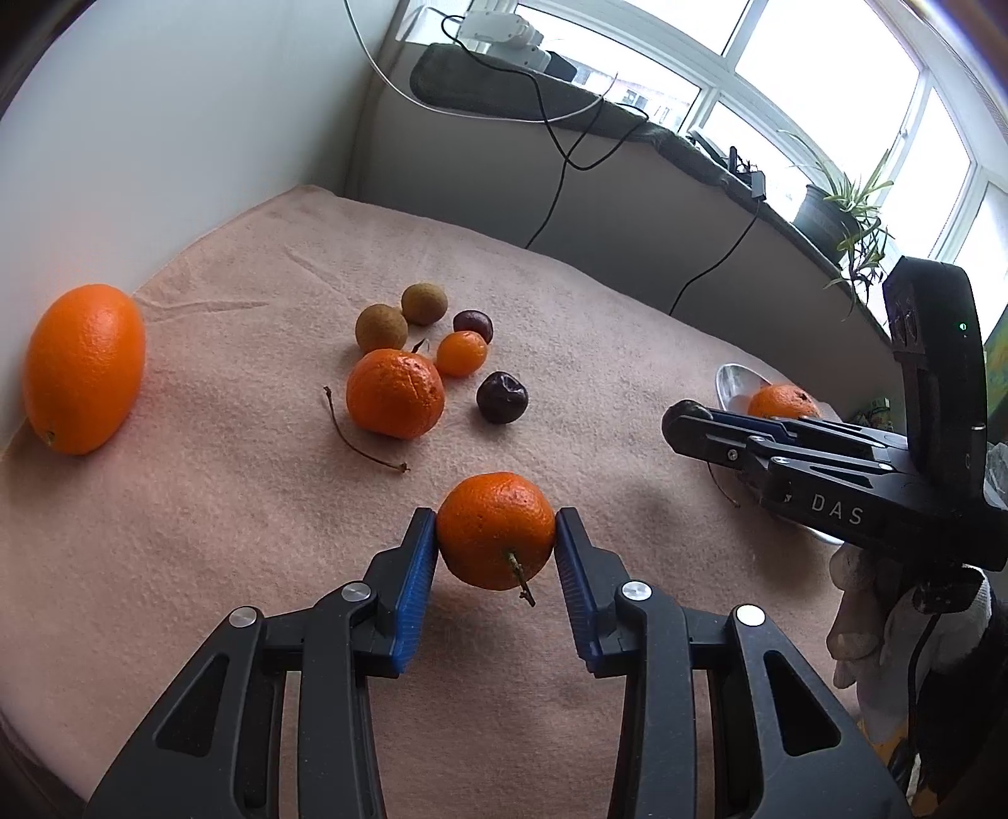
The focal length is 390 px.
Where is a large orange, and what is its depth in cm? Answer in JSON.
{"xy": [394, 388], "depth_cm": 14.1}
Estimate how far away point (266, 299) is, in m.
0.19
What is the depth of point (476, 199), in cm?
43.6
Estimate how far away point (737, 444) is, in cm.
14.4
